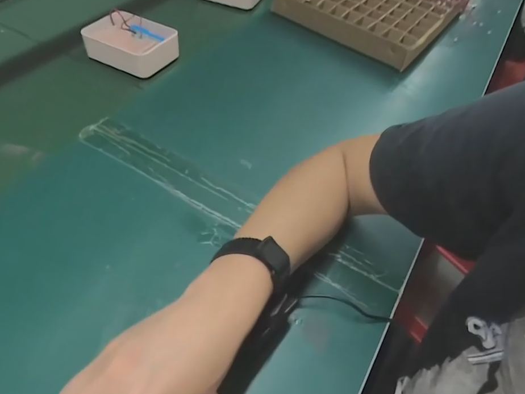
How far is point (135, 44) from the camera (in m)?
0.65
